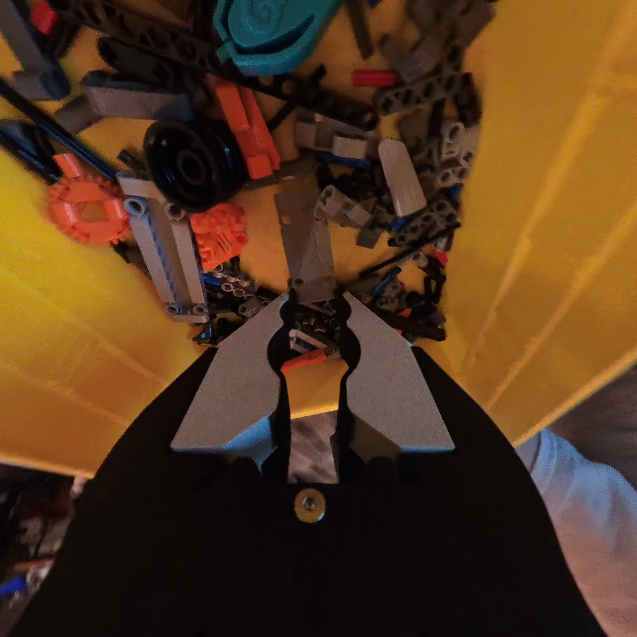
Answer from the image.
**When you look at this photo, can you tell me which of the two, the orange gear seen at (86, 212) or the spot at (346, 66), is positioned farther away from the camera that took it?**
orange gear seen at (86, 212)

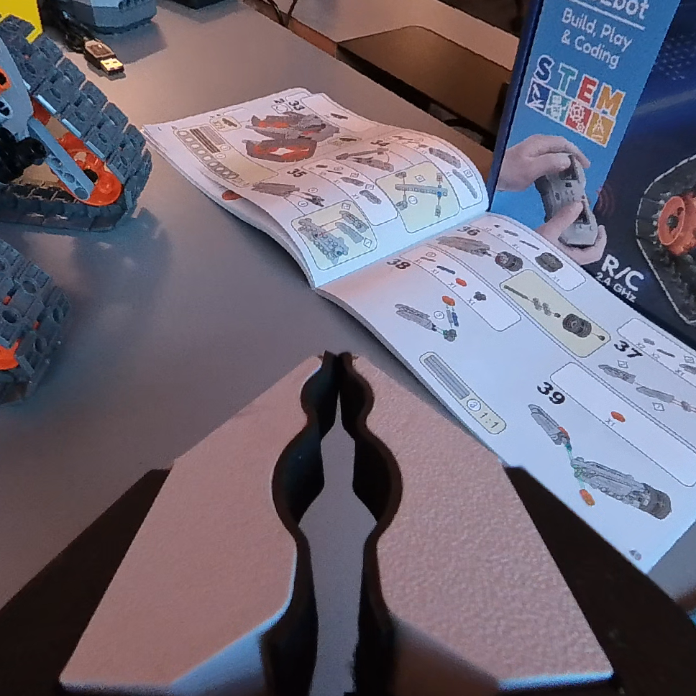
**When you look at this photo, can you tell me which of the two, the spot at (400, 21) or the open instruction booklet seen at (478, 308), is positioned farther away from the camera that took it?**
spot at (400, 21)

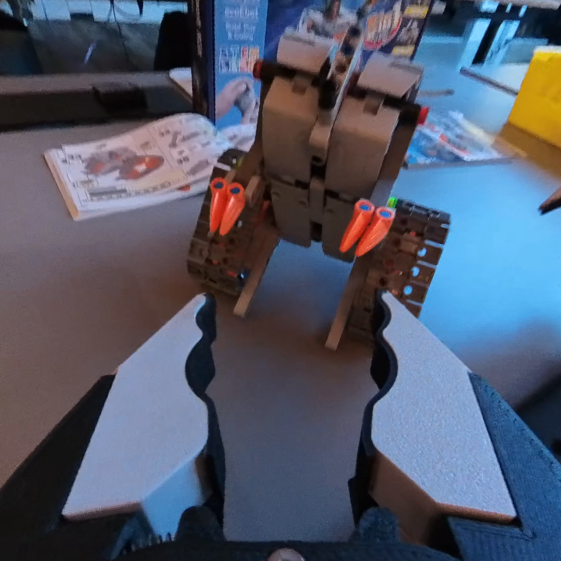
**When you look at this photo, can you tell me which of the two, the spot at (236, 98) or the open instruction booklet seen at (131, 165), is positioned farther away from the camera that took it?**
spot at (236, 98)

